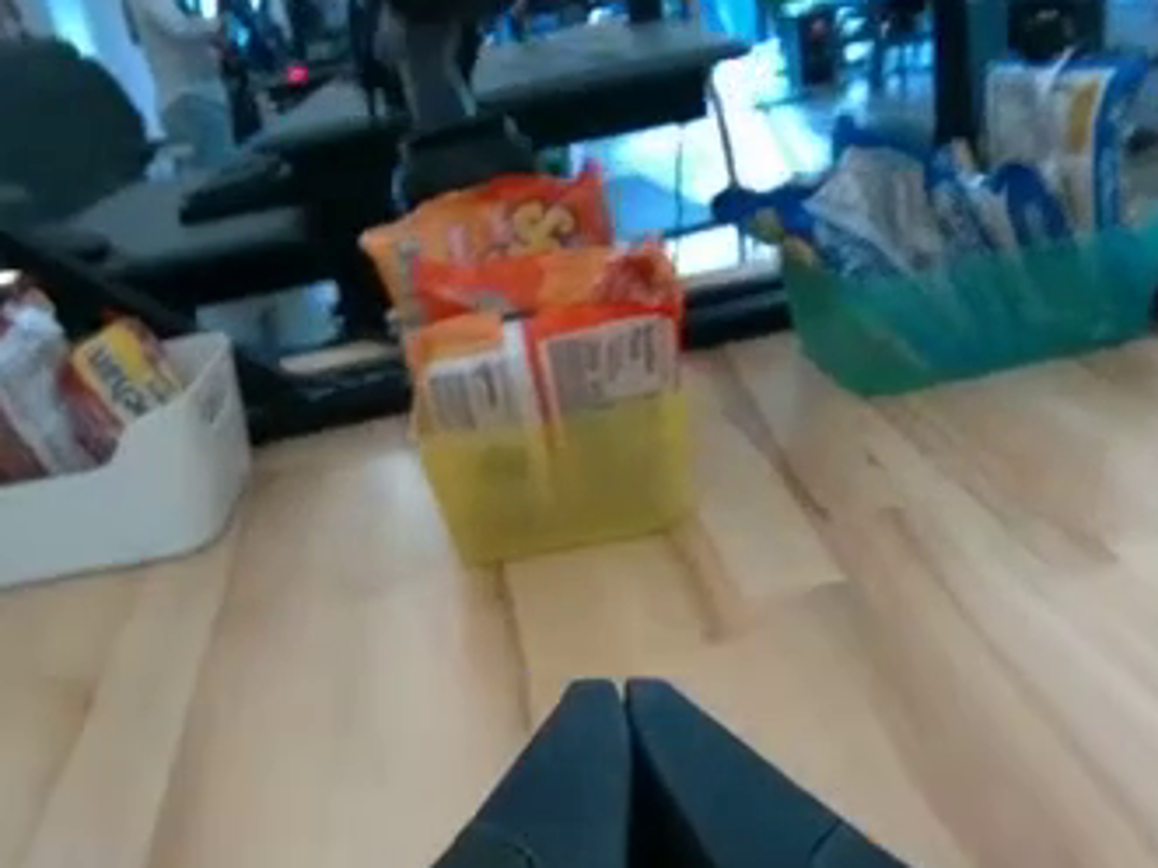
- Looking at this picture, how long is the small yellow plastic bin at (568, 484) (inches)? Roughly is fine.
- In the real world, the longest dimension of the small yellow plastic bin at (568, 484) is about 4 inches.
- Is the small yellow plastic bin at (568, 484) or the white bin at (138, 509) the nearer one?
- Between the small yellow plastic bin at (568, 484) and the white bin at (138, 509), the one more in the foreground is the small yellow plastic bin.
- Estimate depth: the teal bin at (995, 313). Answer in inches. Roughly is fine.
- The range from the camera to the teal bin at (995, 313) is 23 inches.
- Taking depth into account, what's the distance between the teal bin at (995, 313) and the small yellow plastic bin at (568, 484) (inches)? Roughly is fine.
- Measured in 3D, the distance from the teal bin at (995, 313) to the small yellow plastic bin at (568, 484) is 10 inches.
